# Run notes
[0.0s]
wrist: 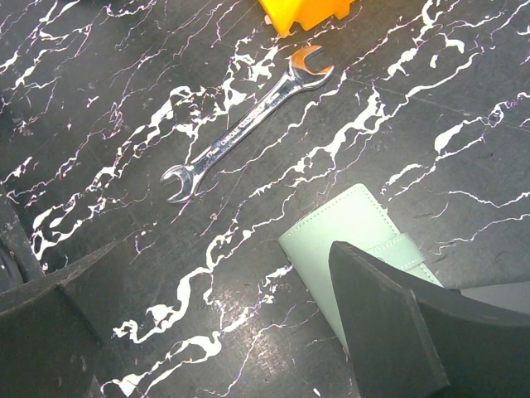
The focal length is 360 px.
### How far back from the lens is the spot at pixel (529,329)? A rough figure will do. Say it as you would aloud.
Five centimetres

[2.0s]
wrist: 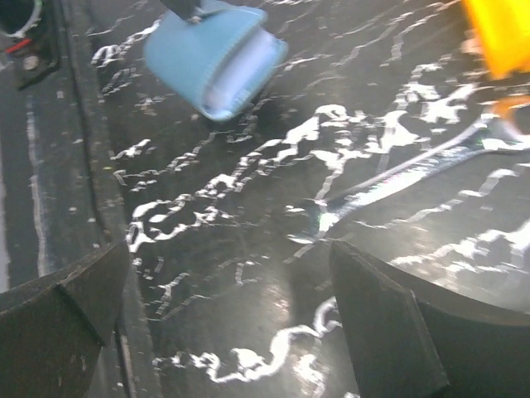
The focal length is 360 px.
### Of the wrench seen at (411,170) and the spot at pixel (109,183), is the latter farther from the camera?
Yes

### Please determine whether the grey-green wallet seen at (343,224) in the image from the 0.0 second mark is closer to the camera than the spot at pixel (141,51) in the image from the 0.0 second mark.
Yes

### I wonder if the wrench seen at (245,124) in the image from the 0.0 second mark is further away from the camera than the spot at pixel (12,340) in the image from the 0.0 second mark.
Yes

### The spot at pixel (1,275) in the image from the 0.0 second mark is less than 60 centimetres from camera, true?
Yes

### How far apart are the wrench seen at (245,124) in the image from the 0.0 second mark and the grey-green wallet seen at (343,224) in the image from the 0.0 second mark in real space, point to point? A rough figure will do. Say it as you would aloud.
Twelve centimetres

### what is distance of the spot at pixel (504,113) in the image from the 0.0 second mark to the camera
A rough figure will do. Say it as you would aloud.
Twenty-eight centimetres

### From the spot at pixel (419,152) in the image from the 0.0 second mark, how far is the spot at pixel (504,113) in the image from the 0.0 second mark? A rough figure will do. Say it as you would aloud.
Six centimetres

